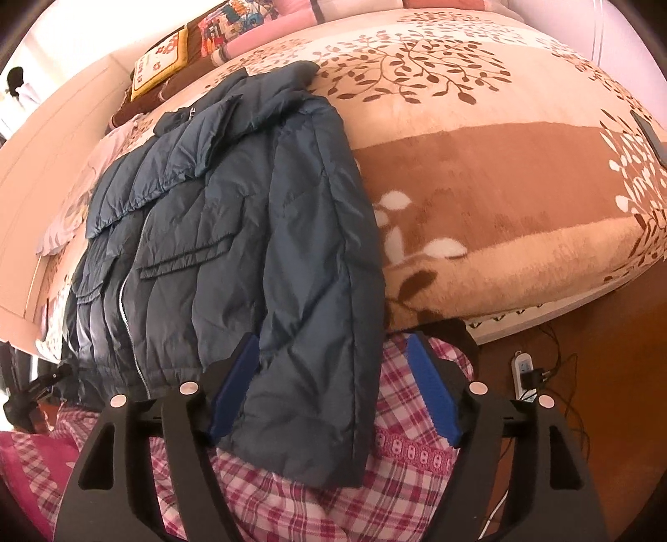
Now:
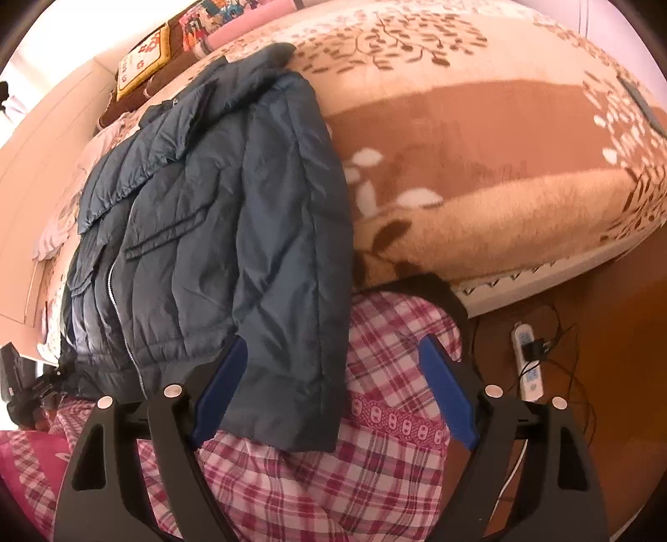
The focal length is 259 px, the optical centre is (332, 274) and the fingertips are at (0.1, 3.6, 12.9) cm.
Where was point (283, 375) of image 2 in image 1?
[315, 418]
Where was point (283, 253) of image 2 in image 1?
[316, 301]
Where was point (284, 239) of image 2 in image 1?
[318, 287]
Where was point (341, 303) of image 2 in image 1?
[374, 357]
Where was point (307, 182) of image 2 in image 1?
[341, 228]
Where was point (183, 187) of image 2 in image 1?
[204, 211]
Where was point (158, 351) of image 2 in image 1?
[173, 375]
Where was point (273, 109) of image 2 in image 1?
[300, 137]
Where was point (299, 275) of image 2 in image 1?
[334, 328]
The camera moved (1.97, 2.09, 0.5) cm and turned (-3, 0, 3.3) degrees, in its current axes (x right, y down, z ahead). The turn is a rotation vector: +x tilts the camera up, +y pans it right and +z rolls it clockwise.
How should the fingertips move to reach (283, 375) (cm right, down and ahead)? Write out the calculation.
In image 1: (315, 418)
Lens distortion: noticeable, but triangulation still works here
Corrected for the turn = (315, 418) rotated by (3, 0, -3.3) degrees = (323, 401)
Shift in x = 323 − 283 = 40 px
Pixels from centre = 323 − 332 = -9 px
Depth = (focal length × move right − pixels from centre × move ahead) / shift = (259 × 1.97 − (-9) × 0.5) / 40 = (510.23 − (-4.5)) / 40 = 514.73 / 40 = 12.9 cm
Right of the camera ≈ -2.6 cm
Down from the camera ≈ 5.4 cm
Offset = (right, down, depth) − fingertips = (-2.6, 5.4, 12.9) − (0.1, 3.6, 12.9) = (-2.7, 1.8, 0.0) cm
If I closed now, would that point be between the fingertips? maybe
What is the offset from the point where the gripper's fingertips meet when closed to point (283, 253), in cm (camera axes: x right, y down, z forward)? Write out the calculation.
In image 1: (316, 301)
Lens distortion: small
Corrected for the turn = (316, 301) rotated by (3, 0, -3.3) degrees = (317, 288)
Shift in y = 288 − 253 = 35 px
Pixels from centre = 288 − 274 = 14 px
Depth = (focal length × move down − pixels from centre × move ahead) / shift = (259 × 2.09 − 14 × 0.5) / 35 = (541.31 − 7) / 35 = 534.31 / 35 = 15.3 cm
Right of the camera = (x − centre x) × depth / focal length = (283 − 332) × 15.3 / 259 = -2.9 cm
Down from the camera = (y − centre y) × depth / focal length = (253 − 274) × 15.3 / 259 = -1.2 cm
Offset = (right, down, depth) − fingertips = (-2.9, -1.2, 15.3) − (0.1, 3.6, 12.9) = (-3.0, -4.8, 2.4) cm
If I closed now, would that point be between the fingertips? no
